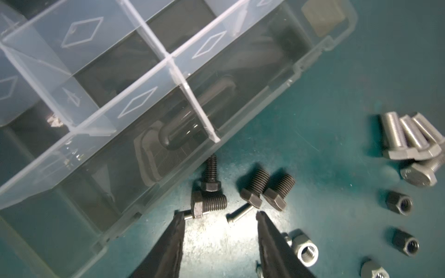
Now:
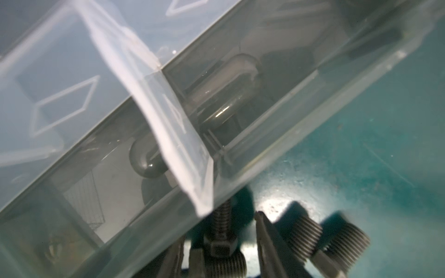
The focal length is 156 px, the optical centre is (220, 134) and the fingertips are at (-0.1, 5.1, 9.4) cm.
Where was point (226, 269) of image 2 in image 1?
[214, 201]
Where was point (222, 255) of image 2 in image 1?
[213, 190]
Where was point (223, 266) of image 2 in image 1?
[213, 199]
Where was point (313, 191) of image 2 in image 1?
[265, 156]
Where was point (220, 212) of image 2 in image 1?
[211, 163]
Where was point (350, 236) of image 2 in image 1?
[286, 179]
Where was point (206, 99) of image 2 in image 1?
[206, 102]
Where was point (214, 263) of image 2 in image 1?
[207, 198]
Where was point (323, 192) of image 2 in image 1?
[271, 156]
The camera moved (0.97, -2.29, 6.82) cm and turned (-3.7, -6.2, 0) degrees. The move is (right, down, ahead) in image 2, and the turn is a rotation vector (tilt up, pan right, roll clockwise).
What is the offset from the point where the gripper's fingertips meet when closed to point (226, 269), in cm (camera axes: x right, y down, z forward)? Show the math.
Match in image 1: (214, 201)
Lens distortion: small
With the camera's turn undone = (214, 201) rotated by (3.7, 6.2, 0) degrees = (231, 189)
Parallax in y = 189 - 269 = -80 px
Pixels from centre = 189 - 134 = 55 px
Depth = (focal length · move down - pixels from centre · move ahead) / parallax = (156 · (-2.29) - 55 · 6.82) / (-80) = (-357.24 - 375.1) / (-80) = -732.34 / (-80) = 9.2 cm
Right of the camera ≈ 0.3 cm
Down from the camera ≈ 7.4 cm
From the fingertips = (right, down, depth) - fingertips = (0.3, 7.4, 9.2) - (-0.1, 5.1, 9.4) = (0.4, 2.3, -0.2) cm
If I closed now, would that point be between the fingertips? no
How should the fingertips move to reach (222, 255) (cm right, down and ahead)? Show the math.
Match in image 1: (213, 190)
Lens distortion: small
With the camera's turn undone = (213, 190) rotated by (3.7, 6.2, 0) degrees = (230, 179)
Parallax in y = 179 - 255 = -76 px
Pixels from centre = 179 - 134 = 45 px
Depth = (focal length · move down - pixels from centre · move ahead) / parallax = (156 · (-2.29) - 45 · 6.82) / (-76) = (-357.24 - 306.9) / (-76) = -664.14 / (-76) = 8.7 cm
Right of the camera ≈ 0.1 cm
Down from the camera ≈ 6.4 cm
From the fingertips = (right, down, depth) - fingertips = (0.1, 6.4, 8.7) - (-0.1, 5.1, 9.4) = (0.2, 1.3, -0.7) cm
If I closed now, would that point be between the fingertips? yes
